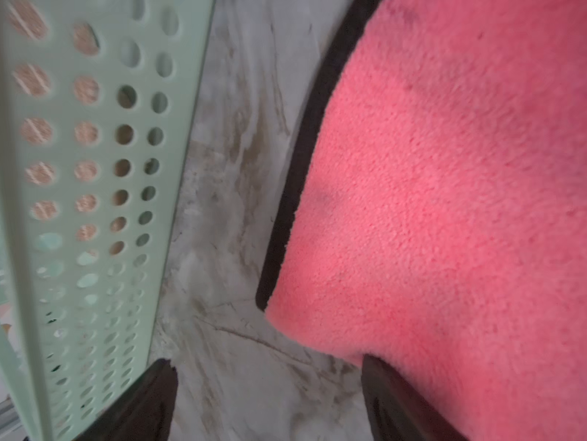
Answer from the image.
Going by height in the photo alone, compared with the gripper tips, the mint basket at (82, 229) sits higher.
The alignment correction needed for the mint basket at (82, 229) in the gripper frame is 8.1 centimetres to the left and 3.9 centimetres up.
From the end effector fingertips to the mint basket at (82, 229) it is 9.5 centimetres.
